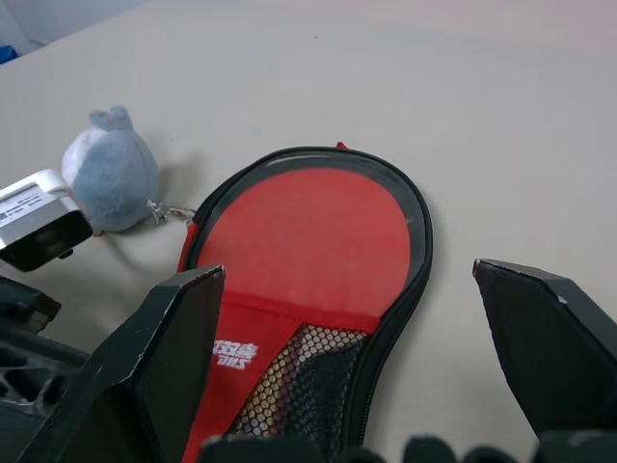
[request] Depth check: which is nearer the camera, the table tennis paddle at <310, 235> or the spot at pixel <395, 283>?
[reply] spot at pixel <395, 283>
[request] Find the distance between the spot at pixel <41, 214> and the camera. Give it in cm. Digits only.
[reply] 18.9
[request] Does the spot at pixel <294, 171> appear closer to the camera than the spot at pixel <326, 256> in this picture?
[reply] No
